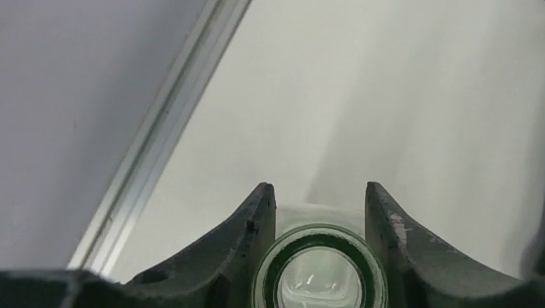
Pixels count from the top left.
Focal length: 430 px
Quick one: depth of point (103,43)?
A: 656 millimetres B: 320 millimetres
B
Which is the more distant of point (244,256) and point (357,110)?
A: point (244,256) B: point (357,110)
B
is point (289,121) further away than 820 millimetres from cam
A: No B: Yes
A
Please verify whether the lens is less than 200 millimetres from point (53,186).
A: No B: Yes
A
